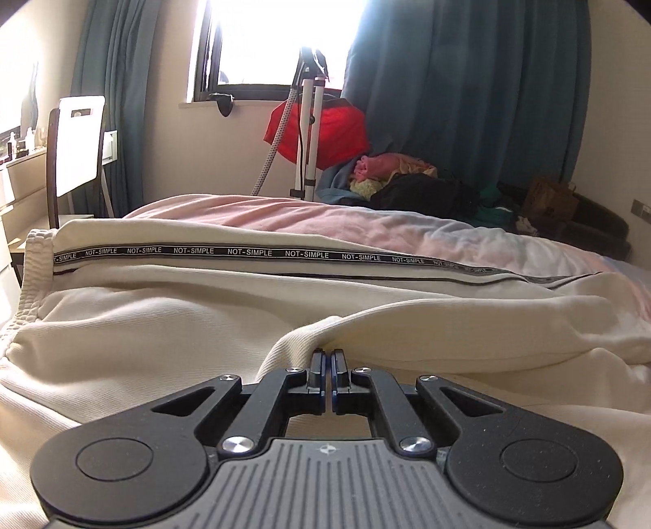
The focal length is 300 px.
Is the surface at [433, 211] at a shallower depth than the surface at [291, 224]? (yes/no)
No

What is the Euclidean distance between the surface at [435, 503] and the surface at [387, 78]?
~156.2 centimeters

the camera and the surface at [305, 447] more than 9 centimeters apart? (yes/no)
No

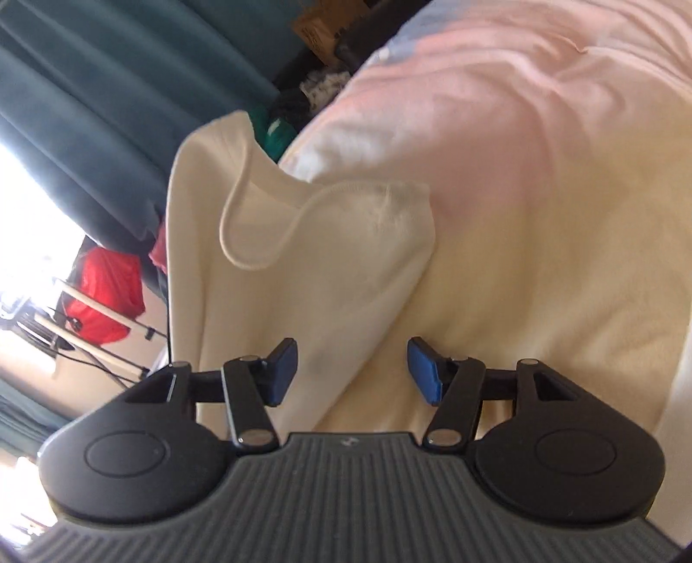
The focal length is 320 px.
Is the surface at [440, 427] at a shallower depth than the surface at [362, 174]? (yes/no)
Yes

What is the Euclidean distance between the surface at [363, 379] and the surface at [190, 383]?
~8.4 centimeters

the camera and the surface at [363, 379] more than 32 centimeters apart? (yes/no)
No

